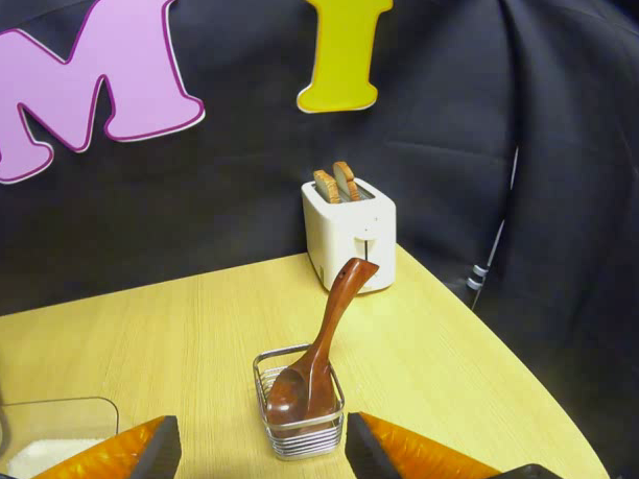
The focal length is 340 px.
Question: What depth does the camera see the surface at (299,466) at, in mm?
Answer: 270 millimeters.

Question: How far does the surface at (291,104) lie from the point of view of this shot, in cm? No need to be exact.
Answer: 52 centimeters.

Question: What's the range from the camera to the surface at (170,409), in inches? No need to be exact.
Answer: 13 inches.

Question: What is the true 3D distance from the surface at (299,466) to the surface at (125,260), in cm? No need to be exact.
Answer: 50 centimeters.

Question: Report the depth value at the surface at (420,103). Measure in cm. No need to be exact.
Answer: 59 centimeters.

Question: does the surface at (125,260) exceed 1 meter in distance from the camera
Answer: No.

